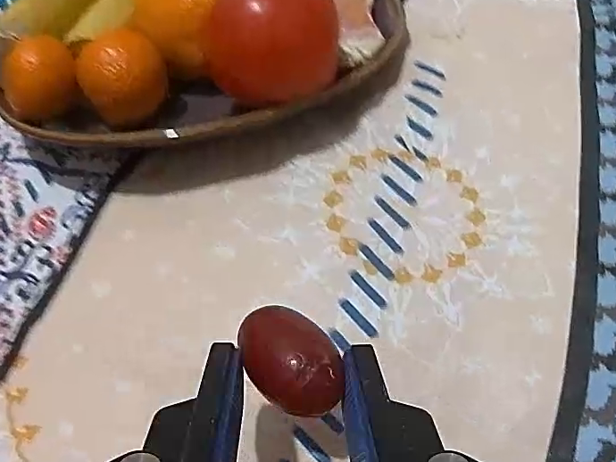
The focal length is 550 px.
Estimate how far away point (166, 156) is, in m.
0.212
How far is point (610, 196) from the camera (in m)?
0.169
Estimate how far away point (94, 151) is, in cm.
22.7
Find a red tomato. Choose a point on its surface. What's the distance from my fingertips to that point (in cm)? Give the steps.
Where the fingertips would meet: pixel (289, 382), depth ≈ 12.9 cm
Red tomato: pixel (269, 39), depth ≈ 16.8 cm
Forward = object depth - fingertip depth = 16.8 - 12.9 = 3.9 cm
Right of the fingertips ≈ -0.6 cm
Down from the fingertips ≈ -9.7 cm
Distance = sqrt(forward^2 + right^2 + down^2) = sqrt(3.9^2 + (-0.6)^2 + (-9.7)^2) = 10.5 cm
